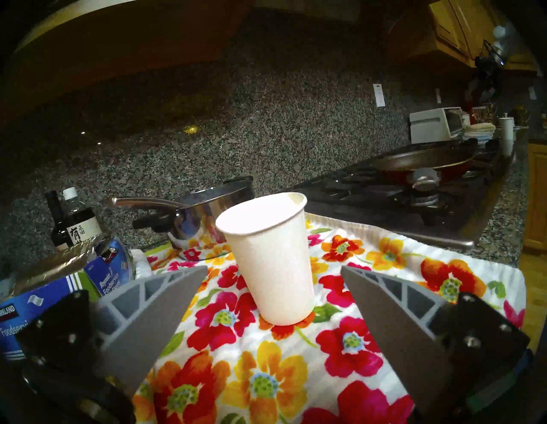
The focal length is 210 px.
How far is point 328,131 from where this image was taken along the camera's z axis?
79.8 centimetres

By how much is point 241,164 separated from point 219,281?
439 mm

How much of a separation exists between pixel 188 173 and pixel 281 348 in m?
0.53

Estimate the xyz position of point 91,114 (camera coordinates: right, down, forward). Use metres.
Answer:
(-0.457, -0.247, 0.432)

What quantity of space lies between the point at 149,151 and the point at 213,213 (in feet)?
1.09

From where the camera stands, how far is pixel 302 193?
57.2 cm

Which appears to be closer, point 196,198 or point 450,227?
point 450,227

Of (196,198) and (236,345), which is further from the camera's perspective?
(196,198)

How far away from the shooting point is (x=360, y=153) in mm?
902

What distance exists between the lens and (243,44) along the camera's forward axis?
0.59 m

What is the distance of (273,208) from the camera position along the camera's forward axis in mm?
211

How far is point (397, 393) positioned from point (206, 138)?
2.097ft

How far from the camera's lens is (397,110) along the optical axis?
1010 mm

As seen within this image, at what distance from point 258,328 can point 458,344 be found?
0.17m

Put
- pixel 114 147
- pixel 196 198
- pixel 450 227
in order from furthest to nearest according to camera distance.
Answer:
pixel 114 147 > pixel 196 198 > pixel 450 227

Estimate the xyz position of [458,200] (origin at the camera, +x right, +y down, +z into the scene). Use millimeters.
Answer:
(274, -18, 268)

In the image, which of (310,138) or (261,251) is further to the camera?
(310,138)

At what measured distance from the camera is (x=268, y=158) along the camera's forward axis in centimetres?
68.6

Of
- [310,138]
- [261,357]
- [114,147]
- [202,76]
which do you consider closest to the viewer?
[261,357]

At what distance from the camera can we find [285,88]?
683 millimetres

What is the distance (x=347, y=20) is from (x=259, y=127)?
68.0 cm

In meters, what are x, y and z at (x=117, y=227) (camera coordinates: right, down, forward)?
(-0.408, 0.039, 0.499)

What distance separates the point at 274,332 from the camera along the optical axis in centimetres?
18.1
